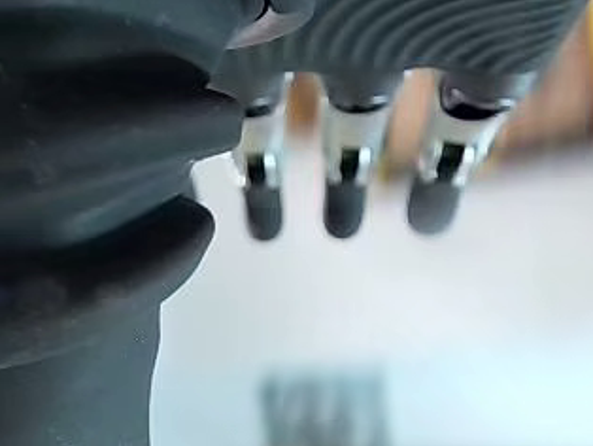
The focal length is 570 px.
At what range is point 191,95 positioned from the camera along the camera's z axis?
2.56 inches

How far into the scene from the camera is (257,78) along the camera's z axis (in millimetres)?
114

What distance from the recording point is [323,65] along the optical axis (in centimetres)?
10.2

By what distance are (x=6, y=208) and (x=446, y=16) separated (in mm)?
68

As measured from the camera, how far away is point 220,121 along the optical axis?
6.9cm

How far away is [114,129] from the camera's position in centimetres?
5.5

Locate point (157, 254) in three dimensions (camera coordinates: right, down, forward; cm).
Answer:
(-1.7, 0.4, 6.9)

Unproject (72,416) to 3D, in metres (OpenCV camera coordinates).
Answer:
(-0.029, 0.025, 0.071)

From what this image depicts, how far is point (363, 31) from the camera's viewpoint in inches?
3.60

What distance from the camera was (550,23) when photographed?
0.315 ft

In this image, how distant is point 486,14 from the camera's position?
91 mm

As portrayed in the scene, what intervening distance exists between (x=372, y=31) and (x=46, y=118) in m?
0.056

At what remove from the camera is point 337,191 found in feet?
0.642

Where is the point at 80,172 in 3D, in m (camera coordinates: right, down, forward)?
(-0.021, -0.005, 0.054)

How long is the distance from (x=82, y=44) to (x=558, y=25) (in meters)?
0.077
